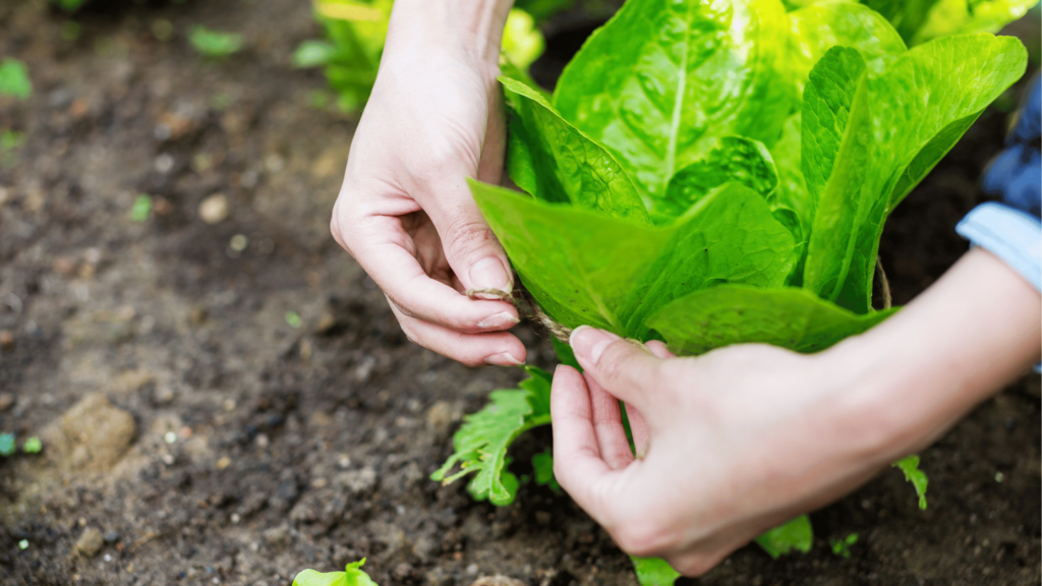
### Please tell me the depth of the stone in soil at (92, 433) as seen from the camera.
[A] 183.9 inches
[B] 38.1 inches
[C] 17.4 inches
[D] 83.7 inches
C

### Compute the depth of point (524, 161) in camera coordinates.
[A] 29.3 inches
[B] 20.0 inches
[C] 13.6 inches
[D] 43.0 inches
C

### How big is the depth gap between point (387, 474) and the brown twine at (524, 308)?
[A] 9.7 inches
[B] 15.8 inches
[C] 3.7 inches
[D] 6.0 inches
C

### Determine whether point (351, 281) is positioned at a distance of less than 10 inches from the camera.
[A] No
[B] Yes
A

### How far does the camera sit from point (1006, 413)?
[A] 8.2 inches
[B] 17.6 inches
B

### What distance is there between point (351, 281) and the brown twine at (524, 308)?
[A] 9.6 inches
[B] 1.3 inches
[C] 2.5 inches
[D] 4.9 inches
A

